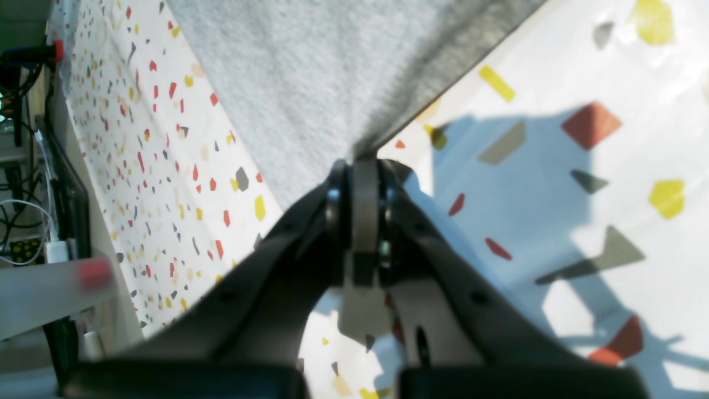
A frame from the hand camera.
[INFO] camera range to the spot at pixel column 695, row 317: 8.8 centimeters
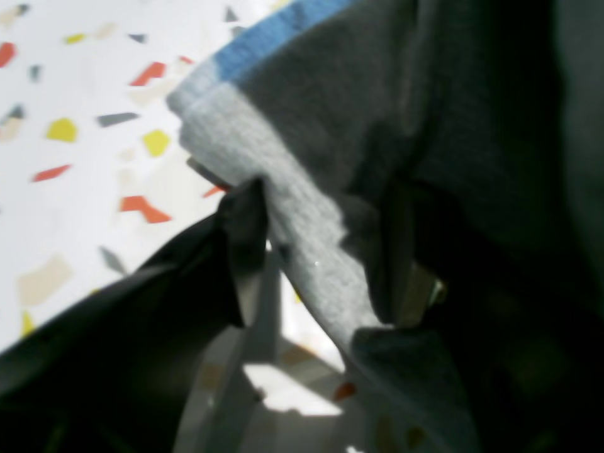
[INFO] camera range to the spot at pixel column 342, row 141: 10.8 centimeters
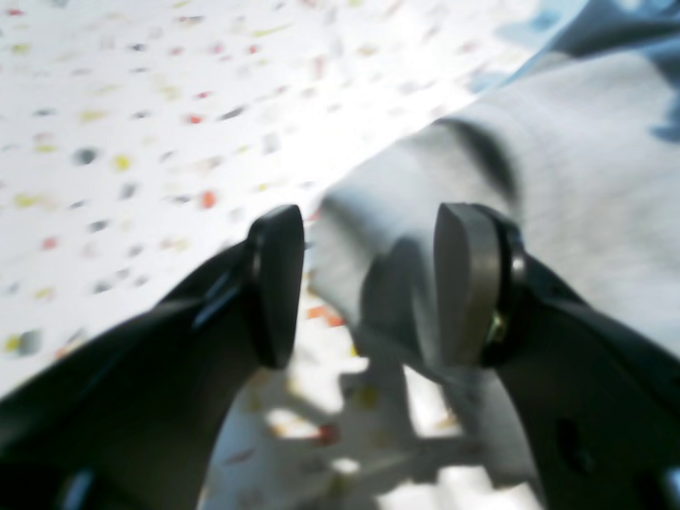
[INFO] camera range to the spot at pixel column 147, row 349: 6.6 centimeters
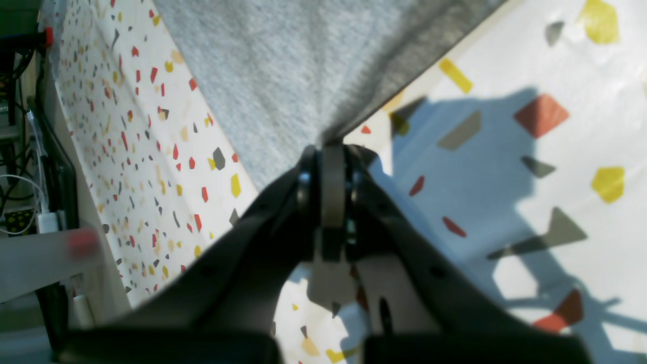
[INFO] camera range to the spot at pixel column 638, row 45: 7.8 centimeters
